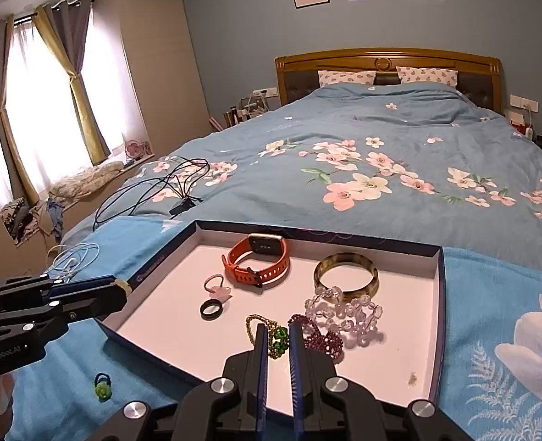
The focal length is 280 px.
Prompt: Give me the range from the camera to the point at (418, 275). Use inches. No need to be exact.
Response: The point at (418, 275) sits about 10 inches away.

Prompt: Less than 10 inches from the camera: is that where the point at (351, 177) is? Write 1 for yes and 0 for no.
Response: 0

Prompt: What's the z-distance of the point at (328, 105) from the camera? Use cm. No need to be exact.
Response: Roughly 157 centimetres.

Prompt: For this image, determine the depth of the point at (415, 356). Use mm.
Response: It's roughly 172 millimetres from the lens.

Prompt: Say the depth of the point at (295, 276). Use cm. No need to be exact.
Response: I'd estimate 28 centimetres.

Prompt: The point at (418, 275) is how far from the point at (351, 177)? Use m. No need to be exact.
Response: ~0.36 metres

